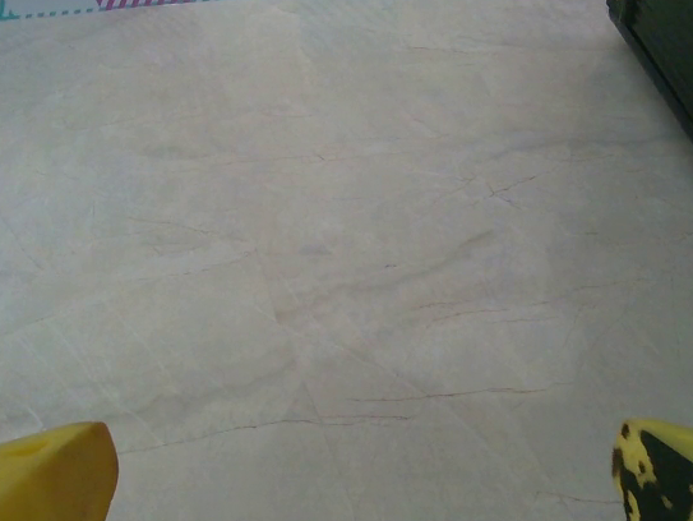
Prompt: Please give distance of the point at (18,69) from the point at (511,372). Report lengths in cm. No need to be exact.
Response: 40 cm.

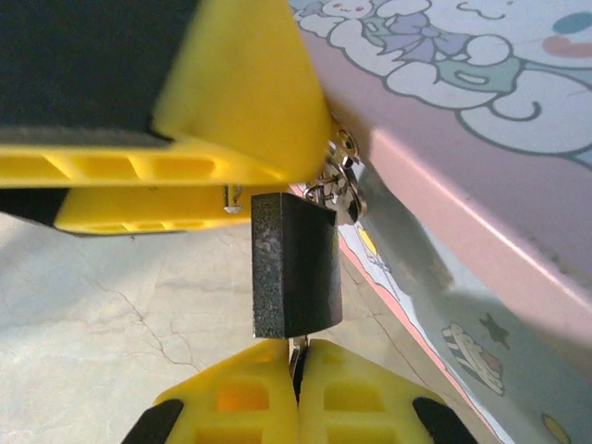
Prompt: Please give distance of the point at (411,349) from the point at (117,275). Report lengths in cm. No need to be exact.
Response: 16 cm.

